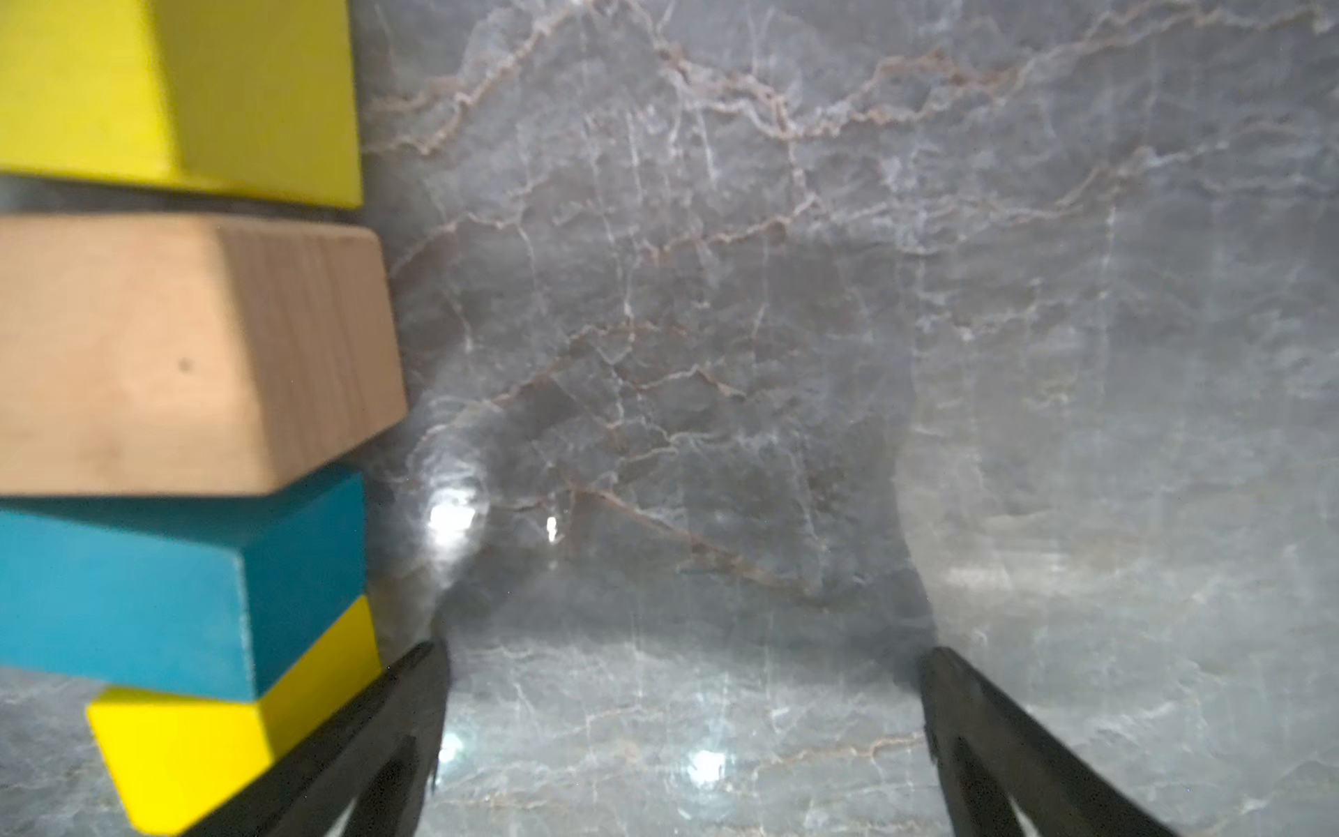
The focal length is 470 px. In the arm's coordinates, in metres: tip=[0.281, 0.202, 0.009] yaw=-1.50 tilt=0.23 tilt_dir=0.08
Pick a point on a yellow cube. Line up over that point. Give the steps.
Yellow cube: at (174, 94)
Going straight down, the gripper lands at: (679, 669)
Offset right in the picture ≈ -0.048 m
Offset up in the picture ≈ 0.088 m
Picture right, in the arm's axes = (cos(yaw), sin(yaw)) = (cos(-1.50), sin(-1.50)) = (0.071, -0.997)
Picture up, in the arm's axes = (-sin(yaw), cos(yaw)) = (0.997, 0.071)
Move = offset right × picture right + offset up × picture up = -0.048 × (0.071, -0.997) + 0.088 × (0.997, 0.071) = (0.084, 0.054) m
Target = tip + move = (0.281, 0.202) + (0.084, 0.054) = (0.365, 0.256) m
Distance to move = √(0.084² + 0.054²) = 0.100 m
Lined up before the move (within 0.02 m)? 0.100 ≥ 0.02, so no
